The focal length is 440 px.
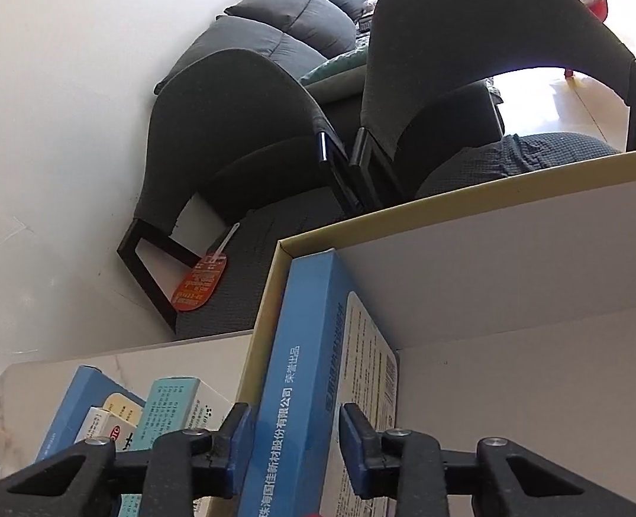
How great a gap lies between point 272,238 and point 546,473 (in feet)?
3.000

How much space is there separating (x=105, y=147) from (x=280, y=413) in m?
0.950

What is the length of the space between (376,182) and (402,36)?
0.263m

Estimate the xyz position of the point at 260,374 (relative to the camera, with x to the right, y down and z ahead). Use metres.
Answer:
(-0.023, 0.047, 0.174)

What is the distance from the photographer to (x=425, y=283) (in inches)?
8.61

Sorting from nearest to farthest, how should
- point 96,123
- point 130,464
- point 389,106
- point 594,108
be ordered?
point 130,464 < point 389,106 < point 96,123 < point 594,108

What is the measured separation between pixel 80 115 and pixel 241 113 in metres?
0.377

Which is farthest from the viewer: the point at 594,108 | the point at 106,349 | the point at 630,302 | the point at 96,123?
the point at 594,108

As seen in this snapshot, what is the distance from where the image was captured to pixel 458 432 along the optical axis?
217 millimetres

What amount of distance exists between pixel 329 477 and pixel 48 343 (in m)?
0.741

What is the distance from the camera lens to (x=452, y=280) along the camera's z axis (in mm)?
214

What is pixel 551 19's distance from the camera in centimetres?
58.1

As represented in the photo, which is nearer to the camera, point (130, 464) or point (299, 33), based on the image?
point (130, 464)

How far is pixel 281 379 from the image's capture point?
0.166 m

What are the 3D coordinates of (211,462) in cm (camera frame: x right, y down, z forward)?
(-2.4, 4.7, 9.2)

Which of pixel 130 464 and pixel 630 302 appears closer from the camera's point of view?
pixel 130 464

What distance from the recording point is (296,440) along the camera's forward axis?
145 mm

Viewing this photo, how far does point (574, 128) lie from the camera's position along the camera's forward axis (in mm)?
1348

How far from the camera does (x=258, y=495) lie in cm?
13.5

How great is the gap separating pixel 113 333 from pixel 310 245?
77.3 cm

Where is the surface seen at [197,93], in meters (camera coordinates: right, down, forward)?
(-0.244, -0.349, 0.856)

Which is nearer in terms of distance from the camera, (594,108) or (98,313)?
(98,313)

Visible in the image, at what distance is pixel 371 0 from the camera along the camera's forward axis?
6.555ft
